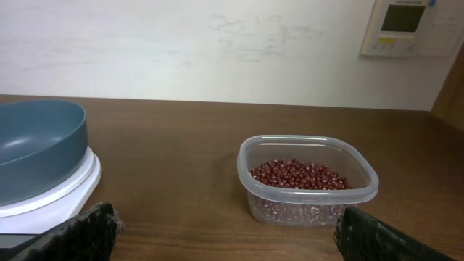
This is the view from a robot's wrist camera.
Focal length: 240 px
Input: Need the left-right offset of the scale at (31,216) wrt the fingertips. (Unit: millimetres) Roughly is fine.
Output: 225 mm left
Input: What is the remaining forward travel for the fingers to reach the scale at (31,216)? (Unit: millimetres) Roughly is fine.
Output: 126 mm
Input: In the wrist cam view, is the scale at (31,216) up or down from where the gripper points, and by how much? (Unit: millimetres) Roughly is fine.
Output: 127 mm down
